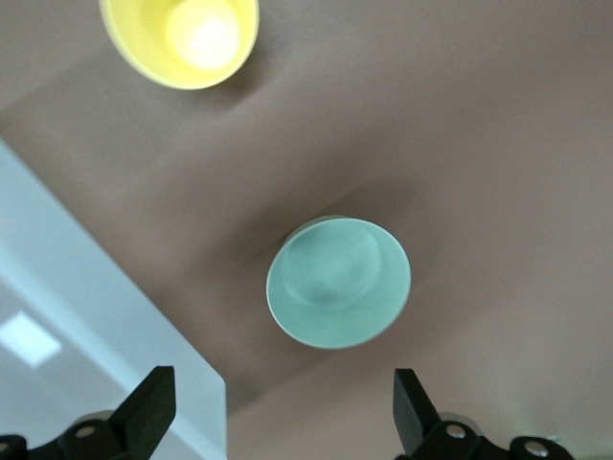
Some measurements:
Question: The spot at <433, 402> is how far from the camera in m? Number only.
Answer: 0.410

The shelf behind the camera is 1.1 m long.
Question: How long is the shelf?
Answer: The shelf is 1.1 m long.

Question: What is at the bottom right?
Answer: It is a black gripper finger with round fasteners.

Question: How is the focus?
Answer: Somewhat soft, with little fine detail.

Question: I need to know which is nearer the camera, the spot at <432, 289> or the cup located at <179, 39>.
Answer: cup located at <179, 39>

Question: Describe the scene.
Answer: A pale green-blue cup or bowl sits on a brownish surface, with a yellow one partly cut off at the top. A shiny light-blue object fills the lower left. Two black gripper fingers reach in from the bottom edge.

Question: Hey, which is nearer the camera, the bowl located at <339, 282> or the spot at <45, 215>?
Answer: spot at <45, 215>

